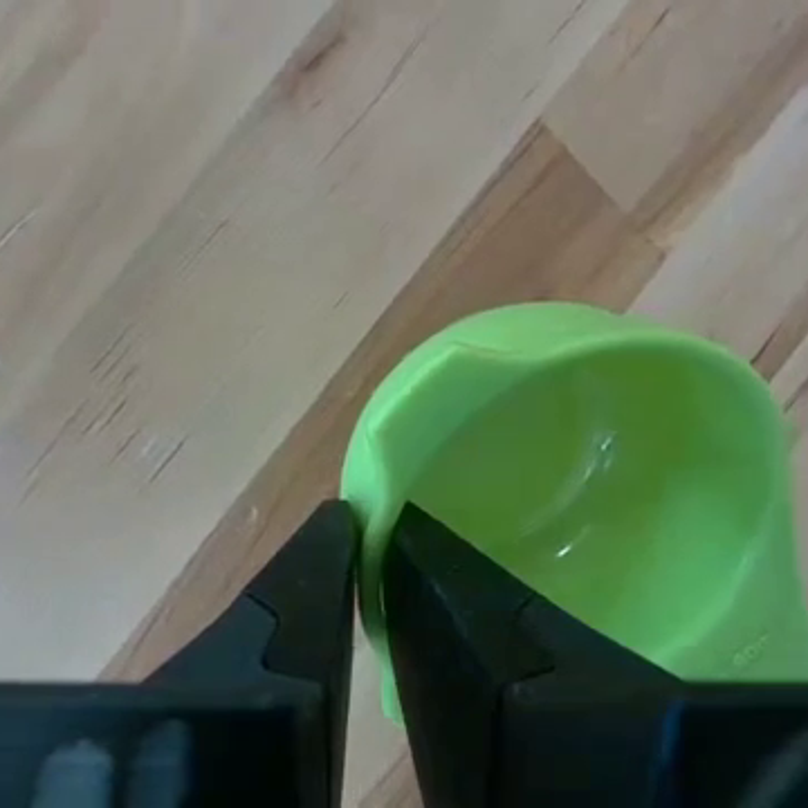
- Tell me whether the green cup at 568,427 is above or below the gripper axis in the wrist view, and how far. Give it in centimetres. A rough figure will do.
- 1 centimetre up.
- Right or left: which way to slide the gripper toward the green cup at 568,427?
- Pretty sure it's right.
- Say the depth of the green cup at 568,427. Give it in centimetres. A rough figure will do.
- 12 centimetres or so.
